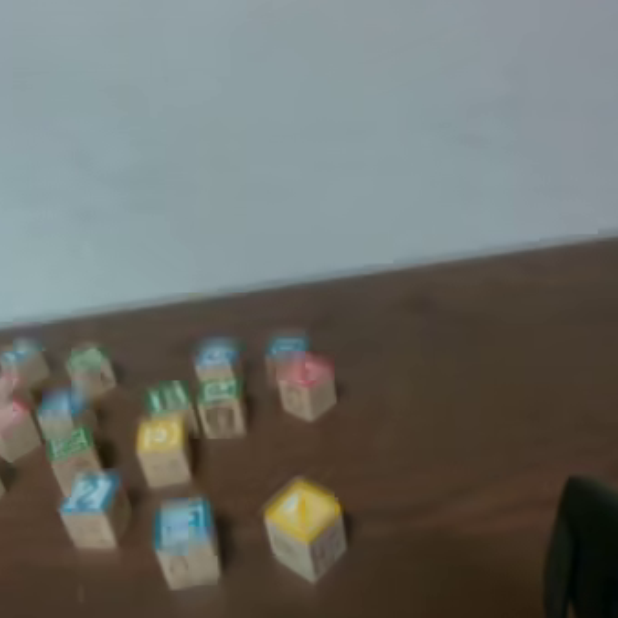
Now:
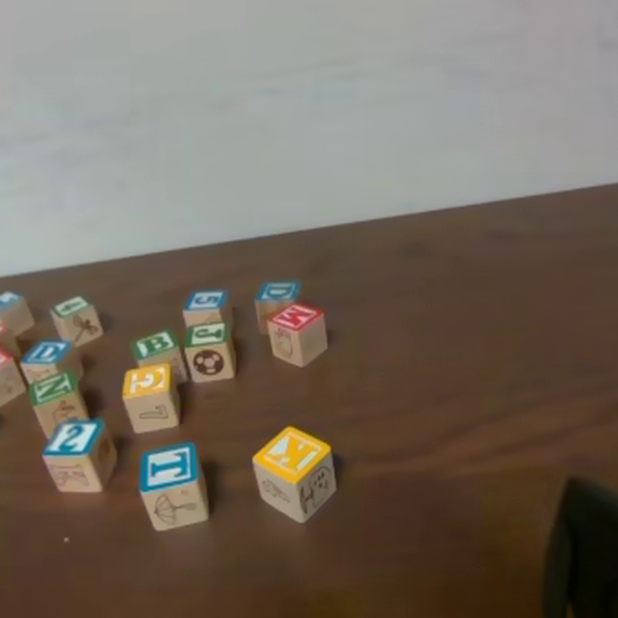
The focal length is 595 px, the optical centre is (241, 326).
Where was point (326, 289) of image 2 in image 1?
[334, 343]
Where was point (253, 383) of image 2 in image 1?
[263, 437]
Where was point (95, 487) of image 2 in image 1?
[111, 544]
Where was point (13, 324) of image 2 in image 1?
[29, 375]
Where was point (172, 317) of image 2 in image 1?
[184, 368]
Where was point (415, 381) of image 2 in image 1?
[423, 437]
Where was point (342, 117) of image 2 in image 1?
[348, 175]
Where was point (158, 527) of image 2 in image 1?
[172, 585]
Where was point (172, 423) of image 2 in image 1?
[185, 477]
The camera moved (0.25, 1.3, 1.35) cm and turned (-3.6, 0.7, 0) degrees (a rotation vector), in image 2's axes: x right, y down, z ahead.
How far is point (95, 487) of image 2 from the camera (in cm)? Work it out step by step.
In image 1: (111, 544)
Lens distortion: small
Corrected for the turn = (111, 544) rotated by (3.6, -0.7, 0) degrees = (106, 503)
Shift in y = 503 - 487 = 16 px
Pixels from centre = 503 - 326 = 177 px
Depth = (focal length × move down - pixels from centre × move ahead) / shift = (595 × 1.3 - 177 × 1.35) / 16 = (773.5 - 238.95) / 16 = 534.55 / 16 = 33.4 cm
